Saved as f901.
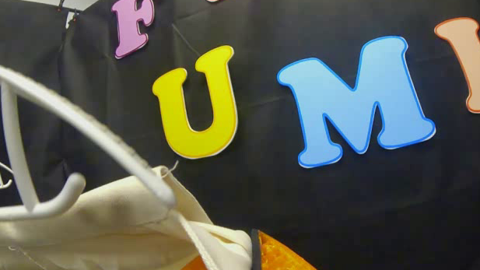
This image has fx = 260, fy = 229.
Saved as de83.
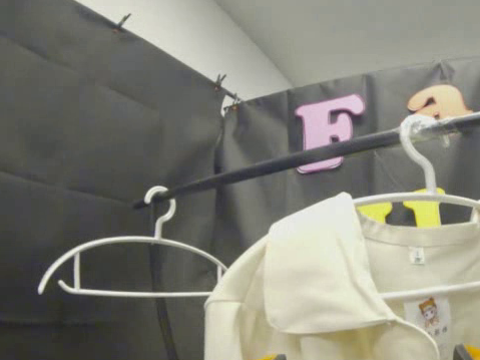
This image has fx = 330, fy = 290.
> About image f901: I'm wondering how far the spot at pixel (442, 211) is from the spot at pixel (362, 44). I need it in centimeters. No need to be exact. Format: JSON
{"value_cm": 49}
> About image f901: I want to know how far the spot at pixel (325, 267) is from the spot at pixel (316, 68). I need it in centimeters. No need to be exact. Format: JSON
{"value_cm": 54}
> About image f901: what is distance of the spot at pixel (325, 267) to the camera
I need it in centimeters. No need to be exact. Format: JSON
{"value_cm": 50}
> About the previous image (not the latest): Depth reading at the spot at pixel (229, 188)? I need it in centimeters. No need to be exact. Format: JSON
{"value_cm": 59}
